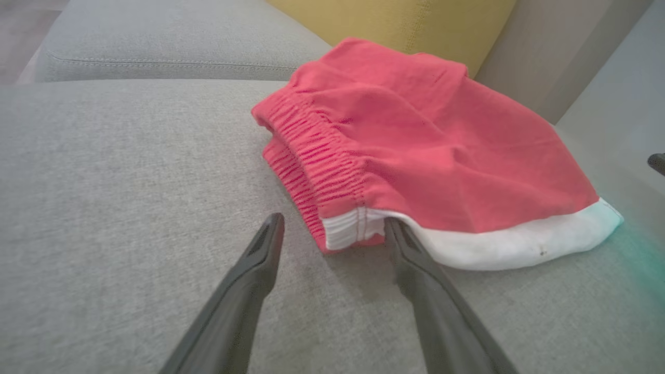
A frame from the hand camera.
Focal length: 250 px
### Could you work out the distance between the point at x=465, y=272 and the point at x=56, y=158? (in centimeters) Just the number.
22.9

### Tell me if the point at x=497, y=332 is nearer to the camera than 7 cm.
No

### What's the depth of the point at x=516, y=23 in this frame? (in centimeters) Just the number.
58.5

### Out of the point at x=175, y=30 and the point at x=399, y=44, which one is the farther away?
point at x=399, y=44

